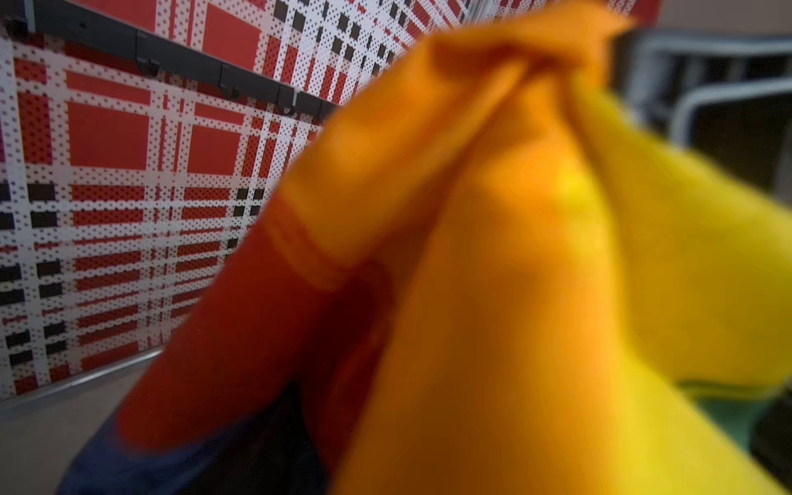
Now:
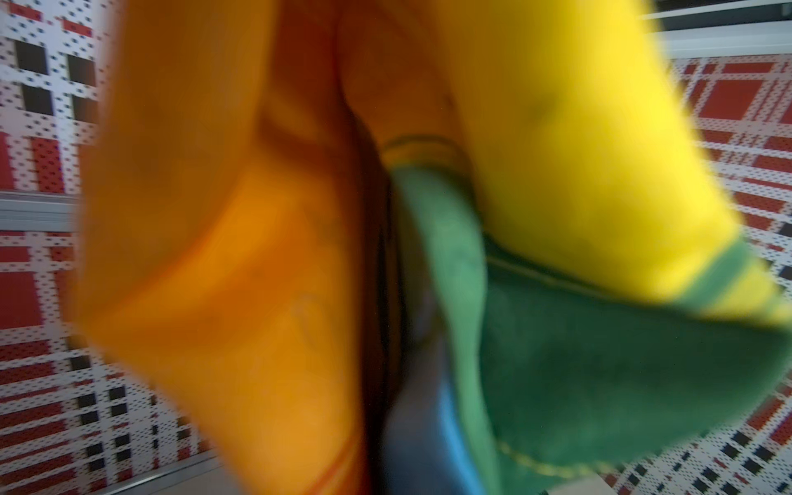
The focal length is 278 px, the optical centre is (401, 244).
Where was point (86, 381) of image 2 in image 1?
out of view
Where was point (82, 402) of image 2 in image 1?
out of view
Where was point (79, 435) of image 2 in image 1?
out of view
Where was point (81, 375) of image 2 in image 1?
out of view
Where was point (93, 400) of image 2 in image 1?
out of view
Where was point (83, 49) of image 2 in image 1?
out of view
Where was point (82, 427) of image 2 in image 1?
out of view
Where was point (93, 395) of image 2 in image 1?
out of view
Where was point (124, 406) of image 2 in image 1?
out of view
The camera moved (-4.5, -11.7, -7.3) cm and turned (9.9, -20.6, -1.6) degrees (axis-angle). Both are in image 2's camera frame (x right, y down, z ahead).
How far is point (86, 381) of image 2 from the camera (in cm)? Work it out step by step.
Same point in image 1: out of view, so can't triangulate
Depth ~ 38.8 cm
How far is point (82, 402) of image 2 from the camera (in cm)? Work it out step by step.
Same point in image 1: out of view, so can't triangulate
Depth ~ 39.5 cm
